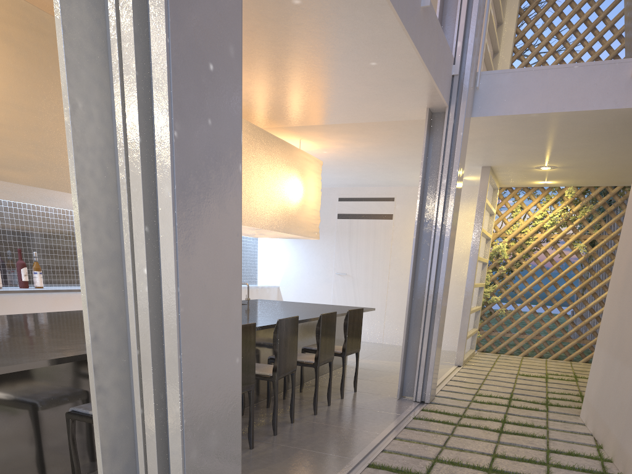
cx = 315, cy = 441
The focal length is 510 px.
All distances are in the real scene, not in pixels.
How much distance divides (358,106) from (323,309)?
38.5 inches

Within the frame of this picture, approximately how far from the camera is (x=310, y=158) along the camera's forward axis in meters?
2.75

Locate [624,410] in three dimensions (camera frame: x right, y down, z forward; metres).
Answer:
(1.04, -0.10, 1.70)

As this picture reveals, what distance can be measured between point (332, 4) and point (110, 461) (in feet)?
4.35

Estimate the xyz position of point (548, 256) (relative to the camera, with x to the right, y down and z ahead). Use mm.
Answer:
(1765, -1399, 3846)

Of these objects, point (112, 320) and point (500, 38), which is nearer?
point (112, 320)

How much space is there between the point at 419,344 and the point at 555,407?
74cm

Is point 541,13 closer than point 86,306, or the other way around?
point 86,306

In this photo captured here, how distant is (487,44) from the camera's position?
119 inches

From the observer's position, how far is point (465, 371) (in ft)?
10.9

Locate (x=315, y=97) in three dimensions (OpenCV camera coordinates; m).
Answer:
(0.00, -1.37, 2.02)

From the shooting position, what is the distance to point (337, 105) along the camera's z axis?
6.89 ft

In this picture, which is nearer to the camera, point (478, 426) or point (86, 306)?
point (86, 306)

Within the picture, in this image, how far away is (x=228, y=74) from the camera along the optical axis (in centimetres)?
63

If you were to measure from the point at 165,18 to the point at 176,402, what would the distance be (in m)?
0.41

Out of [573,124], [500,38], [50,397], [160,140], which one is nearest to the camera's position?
[160,140]

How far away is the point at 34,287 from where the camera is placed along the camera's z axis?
2545 millimetres

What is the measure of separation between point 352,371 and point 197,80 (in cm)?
253

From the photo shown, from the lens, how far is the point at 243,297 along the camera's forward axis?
4115 mm

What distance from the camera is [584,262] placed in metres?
3.80

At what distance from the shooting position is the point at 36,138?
1323 mm

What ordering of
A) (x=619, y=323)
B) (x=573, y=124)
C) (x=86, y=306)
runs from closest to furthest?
(x=86, y=306)
(x=619, y=323)
(x=573, y=124)

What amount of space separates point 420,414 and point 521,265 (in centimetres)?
240
